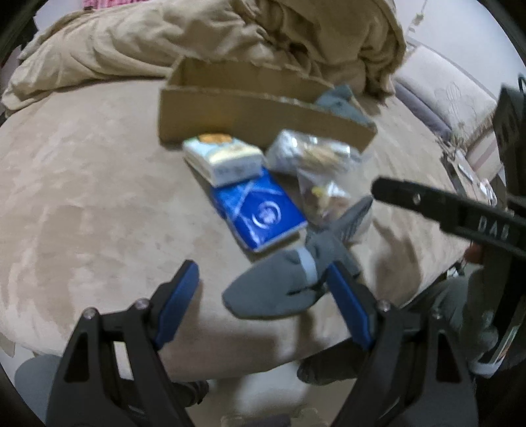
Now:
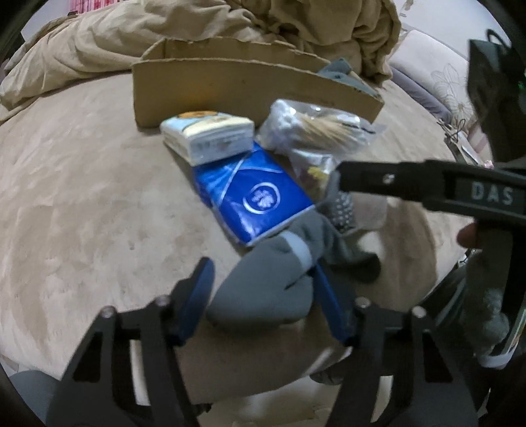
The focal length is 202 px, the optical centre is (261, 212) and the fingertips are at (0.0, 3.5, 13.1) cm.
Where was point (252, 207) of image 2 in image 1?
[259, 222]
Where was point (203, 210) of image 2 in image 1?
[218, 221]
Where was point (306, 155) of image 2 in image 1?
[308, 176]
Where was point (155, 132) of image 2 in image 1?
[176, 148]
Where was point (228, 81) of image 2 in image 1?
[243, 111]
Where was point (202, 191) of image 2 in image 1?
[218, 205]
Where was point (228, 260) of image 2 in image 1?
[239, 262]
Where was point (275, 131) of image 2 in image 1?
[279, 157]
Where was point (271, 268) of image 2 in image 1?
[280, 275]
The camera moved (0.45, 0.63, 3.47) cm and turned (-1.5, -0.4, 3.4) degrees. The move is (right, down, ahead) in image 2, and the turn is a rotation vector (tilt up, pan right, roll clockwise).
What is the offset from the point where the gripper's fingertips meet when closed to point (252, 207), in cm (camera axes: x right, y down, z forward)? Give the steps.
Match in image 1: (259, 222)
Lens distortion: small
Without the rotation = (259, 222) rotated by (1.5, 0.4, -3.4) degrees = (261, 217)
Shift in y = 217 - 207 = 10 px
Pixels from centre = 217 - 212 = 5 px
Depth = (focal length × move down - pixels from centre × move ahead) / shift = (202 × 0.63 - 5 × 3.47) / 10 = (127.26 - 17.35) / 10 = 109.91 / 10 = 11.0 cm
Right of the camera = (x - centre x) × depth / focal length = (252 - 261) × 11.0 / 202 = -0.5 cm
Down from the camera = (y - centre y) × depth / focal length = (207 - 212) × 11.0 / 202 = -0.3 cm
Offset = (right, down, depth) - fingertips = (-0.5, -0.3, 11.0) - (0.0, 3.5, 13.1) = (-0.5, -3.8, -2.1) cm
Between the fingers? no
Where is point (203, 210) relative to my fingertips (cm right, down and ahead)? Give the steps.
Match in image 1: (218, 221)
Lens distortion: small
Without the rotation = (218, 221) rotated by (1.5, 0.4, -3.4) degrees = (220, 218)
Shift in x = 220 - 203 = 17 px
Pixels from centre = 220 - 261 = -41 px
Depth = (focal length × move right - pixels from centre × move ahead) / shift = (202 × 0.45 - (-41) × 3.47) / 17 = (90.9 - (-142.27)) / 17 = 233.17 / 17 = 13.7 cm
Right of the camera ≈ -4.1 cm
Down from the camera ≈ -0.1 cm
Offset = (right, down, depth) - fingertips = (-4.1, -0.1, 13.7) - (0.0, 3.5, 13.1) = (-4.1, -3.6, 0.6) cm
Between the fingers? no
